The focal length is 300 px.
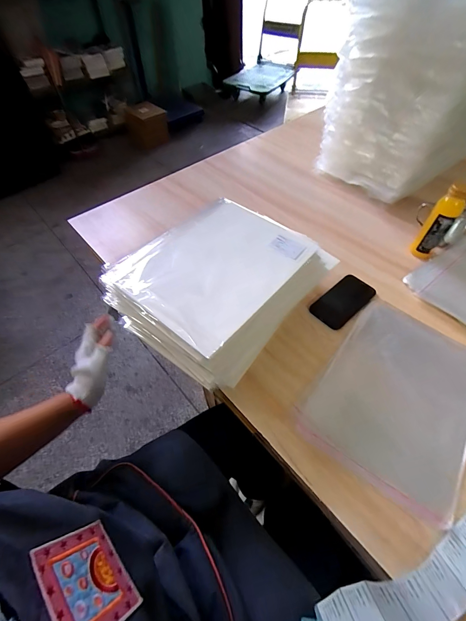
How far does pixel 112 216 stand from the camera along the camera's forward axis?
0.827 m

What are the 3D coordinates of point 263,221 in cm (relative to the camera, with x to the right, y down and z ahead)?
(5.9, -17.1, 57.0)

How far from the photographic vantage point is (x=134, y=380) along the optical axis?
1.386 m

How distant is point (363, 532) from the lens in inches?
16.48

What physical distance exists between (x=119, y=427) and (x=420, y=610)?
3.685 ft

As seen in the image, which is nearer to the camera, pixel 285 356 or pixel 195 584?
pixel 195 584

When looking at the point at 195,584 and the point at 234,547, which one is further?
the point at 234,547

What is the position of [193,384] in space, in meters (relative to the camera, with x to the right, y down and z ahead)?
(-0.182, 0.342, 1.361)

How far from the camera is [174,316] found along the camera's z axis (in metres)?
0.434

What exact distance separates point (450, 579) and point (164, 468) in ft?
1.401

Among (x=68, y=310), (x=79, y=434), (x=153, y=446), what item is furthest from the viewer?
(x=68, y=310)

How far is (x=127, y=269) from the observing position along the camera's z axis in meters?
0.490

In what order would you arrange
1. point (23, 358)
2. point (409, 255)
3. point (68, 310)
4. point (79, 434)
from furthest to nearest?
point (68, 310), point (23, 358), point (79, 434), point (409, 255)

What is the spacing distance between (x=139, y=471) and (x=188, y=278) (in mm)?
325

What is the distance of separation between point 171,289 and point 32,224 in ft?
6.349

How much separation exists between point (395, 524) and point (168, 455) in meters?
0.367

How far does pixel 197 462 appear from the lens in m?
0.534

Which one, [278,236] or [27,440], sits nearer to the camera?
[27,440]

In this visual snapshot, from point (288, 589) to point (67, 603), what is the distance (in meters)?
0.347

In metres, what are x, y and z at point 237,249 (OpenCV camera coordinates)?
(0.008, -0.107, 0.525)

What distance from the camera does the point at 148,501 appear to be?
0.471 meters

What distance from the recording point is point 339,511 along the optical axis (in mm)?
435

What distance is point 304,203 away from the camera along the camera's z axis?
2.760 ft
